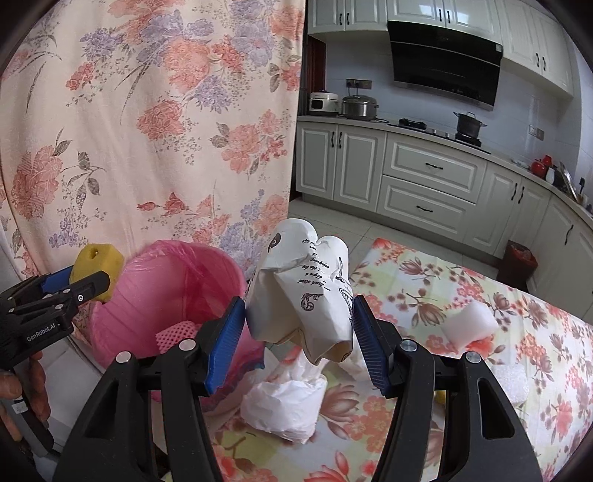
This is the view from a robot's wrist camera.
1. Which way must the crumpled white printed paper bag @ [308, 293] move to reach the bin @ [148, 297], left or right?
left
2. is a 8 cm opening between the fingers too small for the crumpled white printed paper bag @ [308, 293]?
no
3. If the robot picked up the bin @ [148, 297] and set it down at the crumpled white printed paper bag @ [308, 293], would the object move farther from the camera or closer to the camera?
closer
